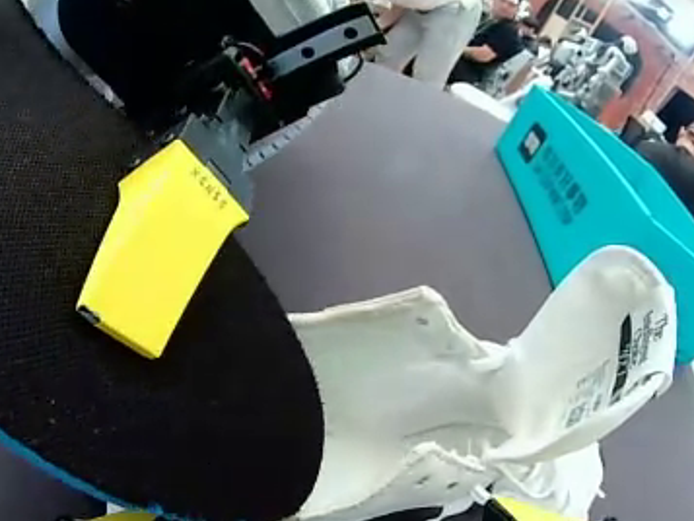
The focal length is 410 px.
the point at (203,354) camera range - 88 mm
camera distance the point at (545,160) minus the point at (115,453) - 434 mm
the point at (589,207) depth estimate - 384 mm
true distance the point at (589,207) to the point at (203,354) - 425 mm
